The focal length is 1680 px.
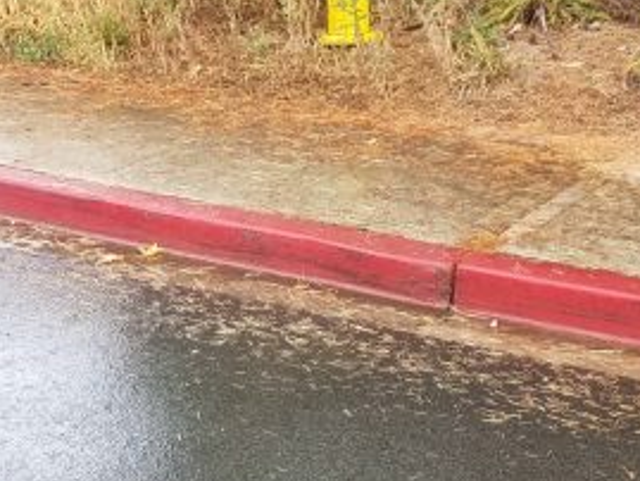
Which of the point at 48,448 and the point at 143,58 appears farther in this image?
the point at 143,58

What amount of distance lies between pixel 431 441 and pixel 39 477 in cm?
108

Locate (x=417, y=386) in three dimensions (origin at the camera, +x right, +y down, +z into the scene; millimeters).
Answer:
(296, 444, 5089)

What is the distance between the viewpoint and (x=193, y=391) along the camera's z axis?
507 cm

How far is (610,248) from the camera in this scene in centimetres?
586

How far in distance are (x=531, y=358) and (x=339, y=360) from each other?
61 cm

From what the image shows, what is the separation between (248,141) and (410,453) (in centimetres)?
302

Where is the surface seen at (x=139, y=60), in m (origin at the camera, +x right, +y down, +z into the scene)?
(-0.94, -0.94, 8.74)

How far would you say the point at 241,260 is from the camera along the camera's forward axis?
20.5 feet

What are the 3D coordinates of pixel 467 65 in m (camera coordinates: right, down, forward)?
(0.71, -0.84, 8.10)

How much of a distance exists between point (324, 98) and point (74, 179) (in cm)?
158

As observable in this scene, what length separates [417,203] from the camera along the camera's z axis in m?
6.44

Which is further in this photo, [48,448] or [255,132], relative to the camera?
[255,132]

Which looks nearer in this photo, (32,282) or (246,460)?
(246,460)

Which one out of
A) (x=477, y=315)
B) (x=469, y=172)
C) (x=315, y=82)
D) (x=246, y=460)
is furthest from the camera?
(x=315, y=82)

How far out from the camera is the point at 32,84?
8555mm

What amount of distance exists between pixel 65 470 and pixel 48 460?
0.09m

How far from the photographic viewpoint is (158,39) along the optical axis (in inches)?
345

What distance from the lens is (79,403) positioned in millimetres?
4987

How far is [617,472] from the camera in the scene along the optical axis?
448 cm

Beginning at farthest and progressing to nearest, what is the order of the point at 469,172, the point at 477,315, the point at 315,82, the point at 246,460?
the point at 315,82, the point at 469,172, the point at 477,315, the point at 246,460

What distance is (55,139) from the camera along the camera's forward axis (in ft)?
24.7

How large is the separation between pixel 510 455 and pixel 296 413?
678mm
